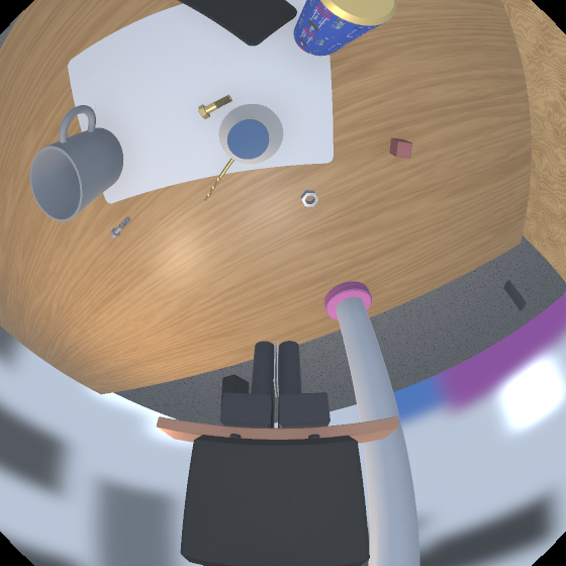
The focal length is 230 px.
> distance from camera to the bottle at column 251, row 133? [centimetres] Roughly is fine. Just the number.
14
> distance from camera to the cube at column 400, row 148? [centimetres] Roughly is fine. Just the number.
23
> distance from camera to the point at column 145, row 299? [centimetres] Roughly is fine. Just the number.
40
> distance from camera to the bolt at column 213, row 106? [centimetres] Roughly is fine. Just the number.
19
